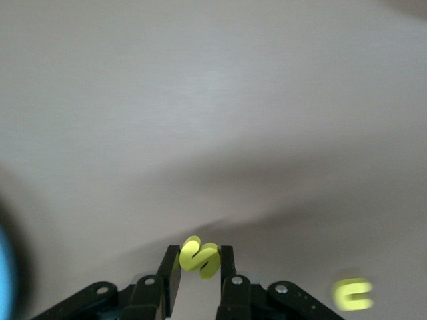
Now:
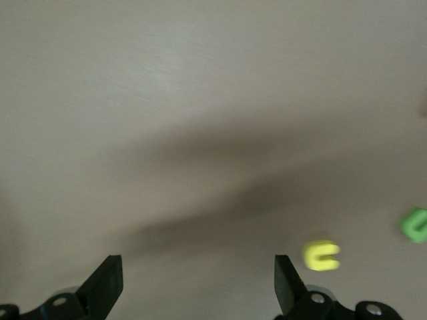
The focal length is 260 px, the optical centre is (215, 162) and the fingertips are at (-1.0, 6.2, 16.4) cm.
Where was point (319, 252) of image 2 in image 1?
[350, 291]
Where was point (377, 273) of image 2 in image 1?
[416, 317]
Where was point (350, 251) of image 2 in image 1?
[383, 289]
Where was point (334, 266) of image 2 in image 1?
[366, 305]
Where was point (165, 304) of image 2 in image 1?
out of view
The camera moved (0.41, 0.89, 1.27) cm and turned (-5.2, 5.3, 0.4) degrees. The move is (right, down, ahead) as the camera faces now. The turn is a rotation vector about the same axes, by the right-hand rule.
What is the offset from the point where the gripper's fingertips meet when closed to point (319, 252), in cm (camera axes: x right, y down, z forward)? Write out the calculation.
Same point in image 1: (350, 291)
Lens distortion: small
Without the rotation = (350, 291) rotated by (5.2, -5.3, -0.4) degrees = (317, 257)
Shift in y = 257 - 252 = 5 px, too small to triangulate
Estimated depth: about 21.2 cm
Right of the camera = (x - centre x) * depth / focal length = (319 - 215) * 21.2 / 260 = 8.5 cm
Down from the camera = (y - centre y) * depth / focal length = (252 - 162) * 21.2 / 260 = 7.3 cm
From the fingertips = (right, down, depth) - fingertips = (8.5, 7.3, 21.2) - (-1.0, 6.2, 16.4) = (9.5, 1.1, 4.8) cm
Is that point where the fingertips would close? no
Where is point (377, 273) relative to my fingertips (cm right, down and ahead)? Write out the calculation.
Same point in image 1: (416, 317)
Lens distortion: small
Without the rotation = (416, 317) rotated by (5.2, -5.3, -0.4) degrees = (373, 277)
Shift in x = 373 - 377 = -4 px, too small to triangulate
Estimated depth: about 22.6 cm
Right of the camera: about 14.3 cm
Down from the camera: about 9.8 cm
From the fingertips = (right, down, depth) - fingertips = (14.3, 9.8, 22.6) - (-1.0, 6.2, 16.4) = (15.3, 3.6, 6.2) cm
Is that point where the fingertips would close? no
